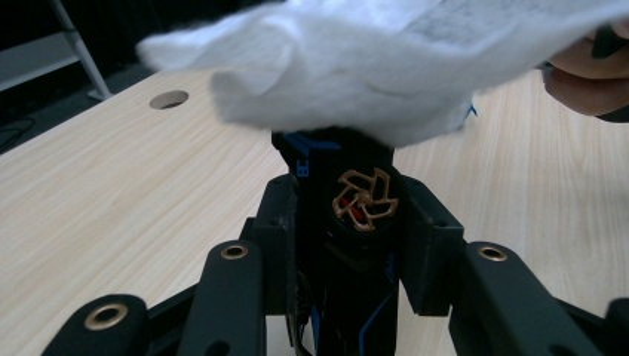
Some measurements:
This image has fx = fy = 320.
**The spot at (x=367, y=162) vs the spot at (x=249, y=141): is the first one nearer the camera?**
Yes

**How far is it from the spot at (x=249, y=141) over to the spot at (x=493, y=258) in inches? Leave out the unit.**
11.5

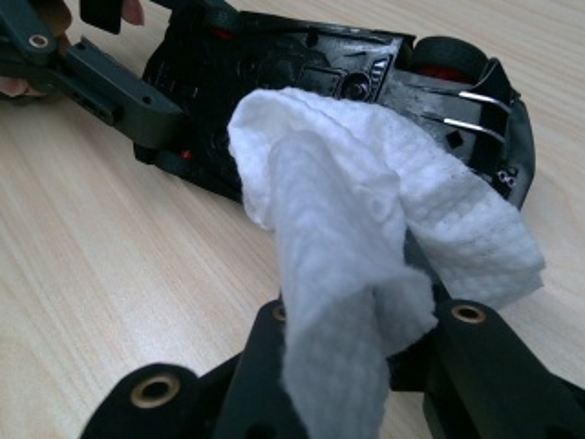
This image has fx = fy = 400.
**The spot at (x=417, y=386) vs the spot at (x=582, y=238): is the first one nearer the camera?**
Yes

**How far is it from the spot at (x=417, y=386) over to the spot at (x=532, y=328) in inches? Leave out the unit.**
2.5

